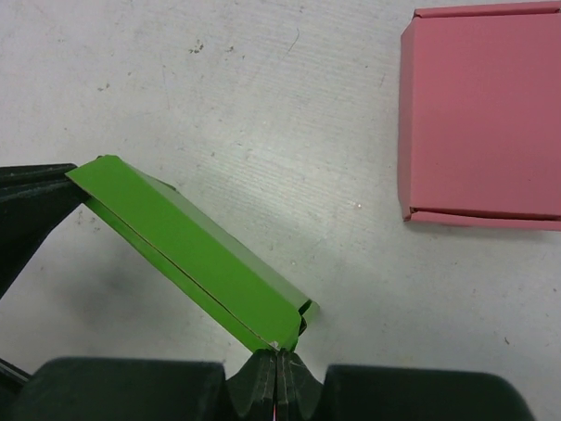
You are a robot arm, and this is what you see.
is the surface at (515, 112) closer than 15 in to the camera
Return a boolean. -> True
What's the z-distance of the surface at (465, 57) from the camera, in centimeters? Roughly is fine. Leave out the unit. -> 21
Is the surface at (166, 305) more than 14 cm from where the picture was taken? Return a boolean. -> True
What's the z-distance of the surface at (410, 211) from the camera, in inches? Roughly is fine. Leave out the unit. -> 8
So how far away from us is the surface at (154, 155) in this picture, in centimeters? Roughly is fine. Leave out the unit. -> 25
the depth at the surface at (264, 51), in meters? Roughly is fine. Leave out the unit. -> 0.25
